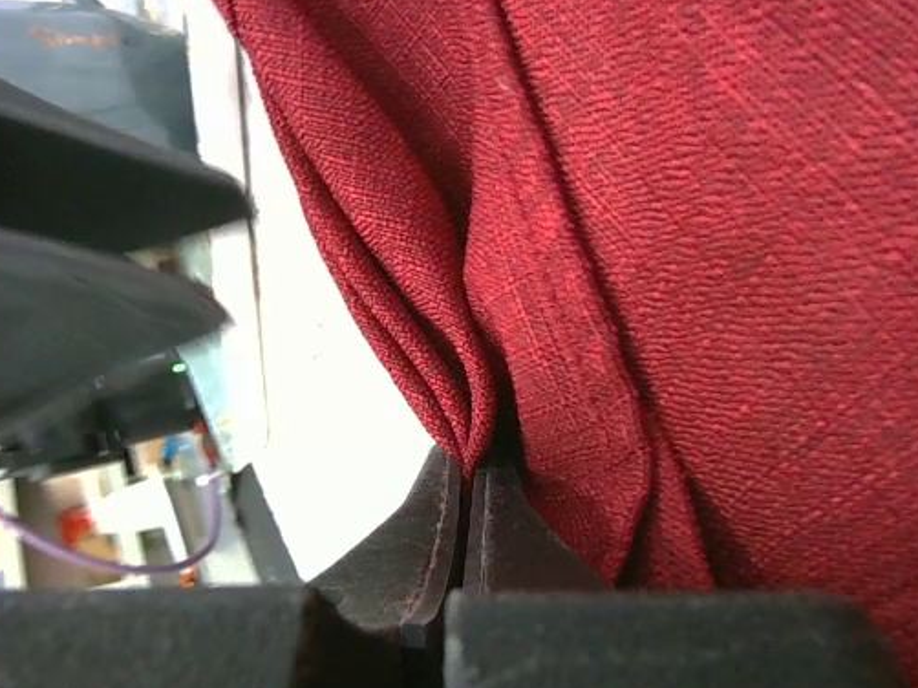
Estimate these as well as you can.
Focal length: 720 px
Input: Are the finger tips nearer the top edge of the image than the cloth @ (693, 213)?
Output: No
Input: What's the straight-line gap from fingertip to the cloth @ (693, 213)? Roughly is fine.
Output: About 8 centimeters
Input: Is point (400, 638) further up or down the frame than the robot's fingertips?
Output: Down
